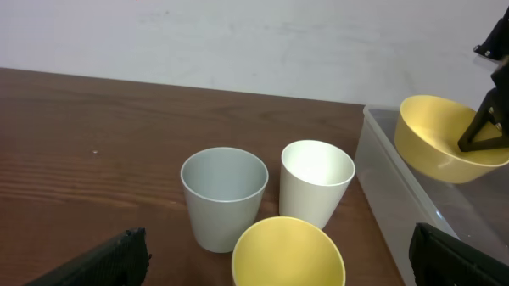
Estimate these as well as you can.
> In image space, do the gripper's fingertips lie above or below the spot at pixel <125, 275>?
Above.
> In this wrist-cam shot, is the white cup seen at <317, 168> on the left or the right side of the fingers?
right
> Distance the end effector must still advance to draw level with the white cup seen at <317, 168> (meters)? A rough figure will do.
0.21
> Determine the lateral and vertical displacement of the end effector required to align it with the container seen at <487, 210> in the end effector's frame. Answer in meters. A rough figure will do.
0.30 right and 0.18 down
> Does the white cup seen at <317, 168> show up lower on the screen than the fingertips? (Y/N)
N.
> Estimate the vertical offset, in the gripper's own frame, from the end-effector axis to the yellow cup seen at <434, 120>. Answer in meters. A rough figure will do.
0.06 down
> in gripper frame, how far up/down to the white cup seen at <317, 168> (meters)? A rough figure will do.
0.10 down
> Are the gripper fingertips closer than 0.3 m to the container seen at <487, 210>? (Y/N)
N.
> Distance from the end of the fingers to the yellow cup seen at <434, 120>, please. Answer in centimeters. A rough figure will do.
34
